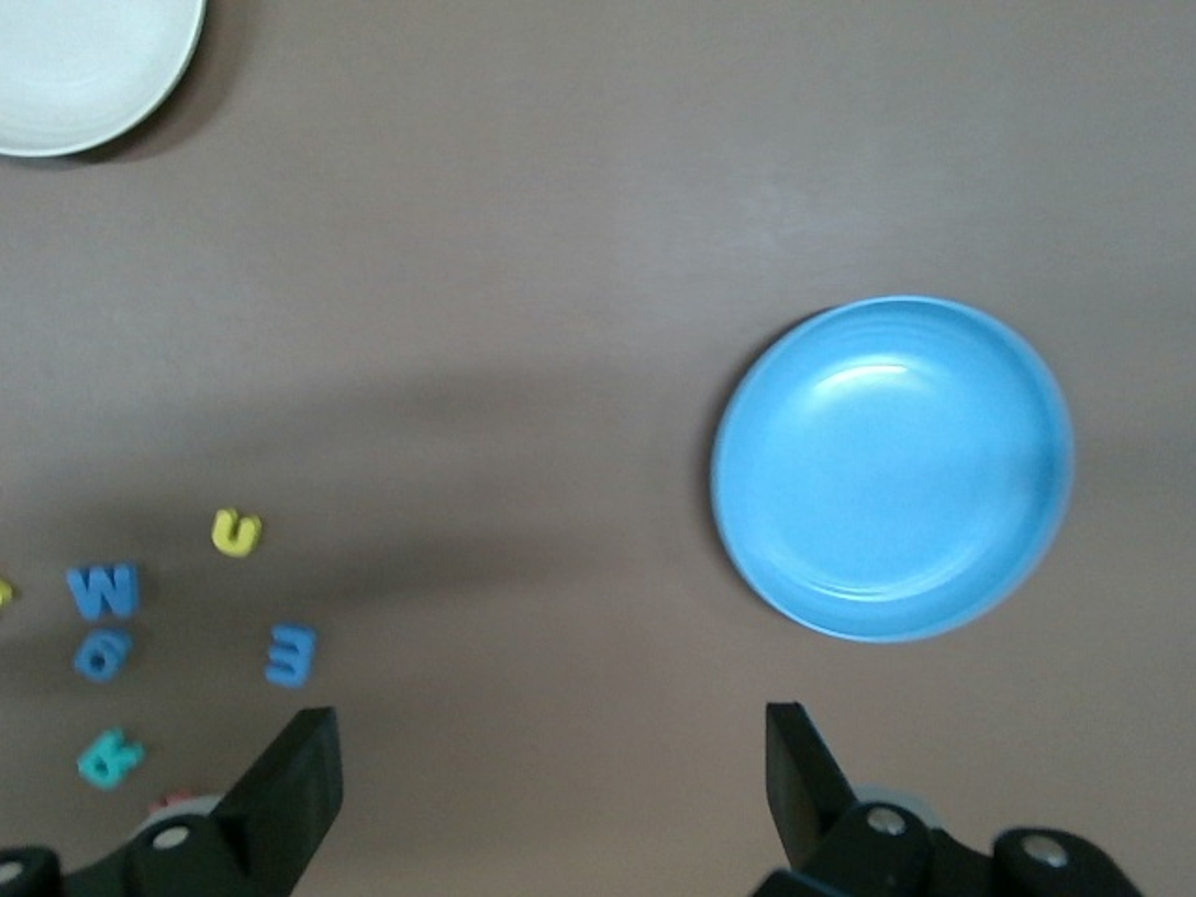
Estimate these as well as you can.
<question>Would swinging the camera right bring the blue letter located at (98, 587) closer to the middle of the image?</question>
<answer>no</answer>
<question>Turning the image 90 degrees clockwise, in which half would the blue letter land, bottom or top?</question>
<answer>top</answer>
